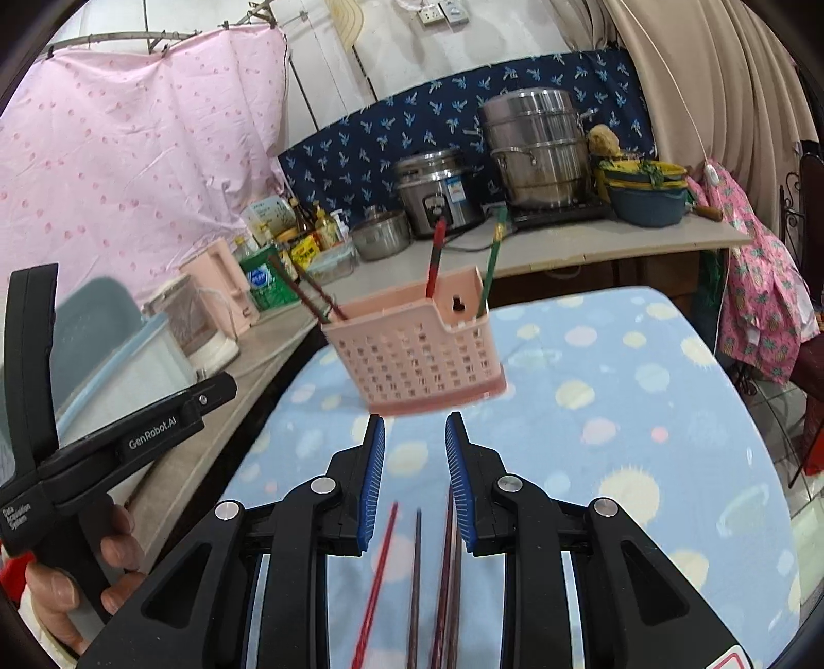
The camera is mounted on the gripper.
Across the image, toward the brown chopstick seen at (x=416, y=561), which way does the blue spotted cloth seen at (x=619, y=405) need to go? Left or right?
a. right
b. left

b

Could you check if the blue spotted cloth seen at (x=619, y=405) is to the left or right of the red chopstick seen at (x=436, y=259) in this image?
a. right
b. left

a

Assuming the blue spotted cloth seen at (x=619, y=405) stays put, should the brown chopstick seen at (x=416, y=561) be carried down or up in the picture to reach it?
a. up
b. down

a

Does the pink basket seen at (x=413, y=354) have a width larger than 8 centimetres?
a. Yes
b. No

a

